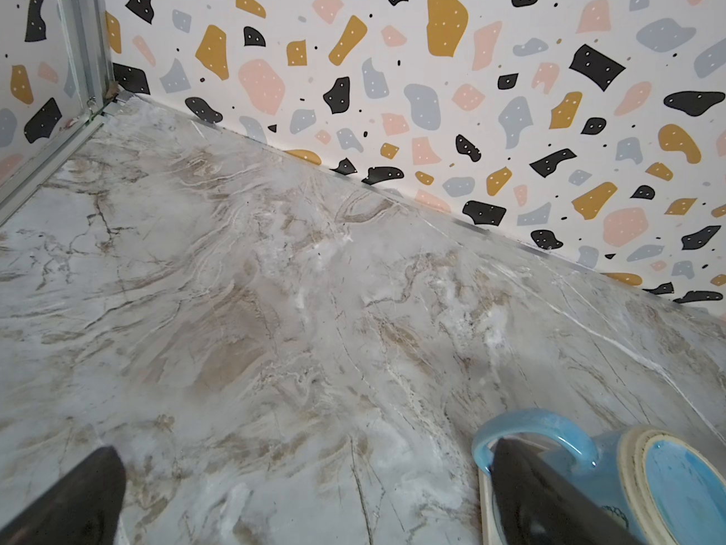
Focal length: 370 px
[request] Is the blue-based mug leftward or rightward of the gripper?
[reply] Right.
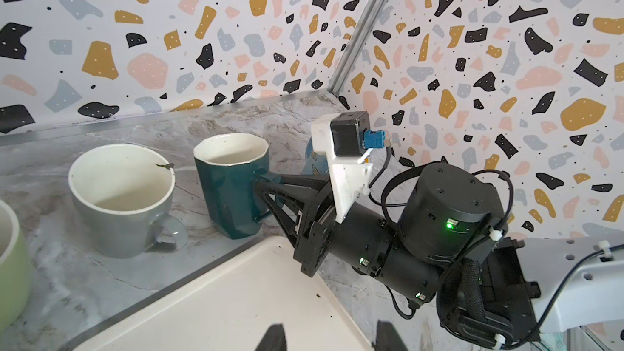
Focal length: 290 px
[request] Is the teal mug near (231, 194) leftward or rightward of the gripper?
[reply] Left.
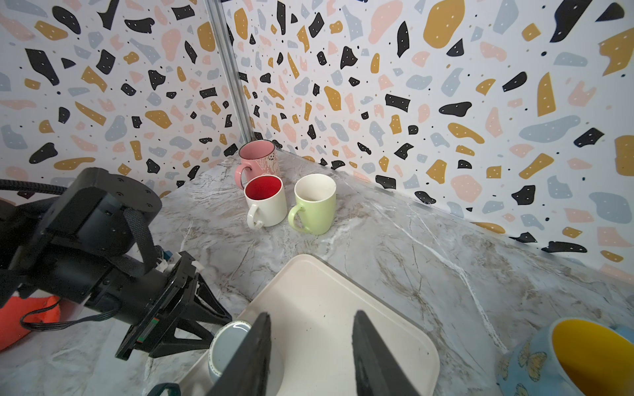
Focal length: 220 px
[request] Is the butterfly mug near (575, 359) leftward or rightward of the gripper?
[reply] Right.
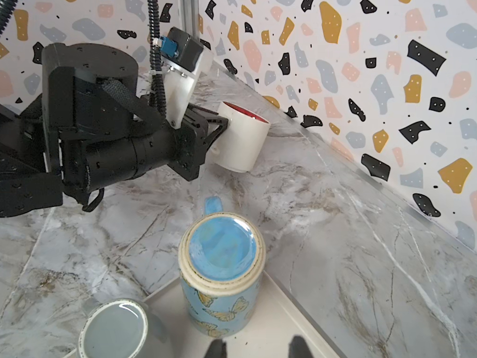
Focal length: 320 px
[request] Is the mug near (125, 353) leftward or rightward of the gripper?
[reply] Left.
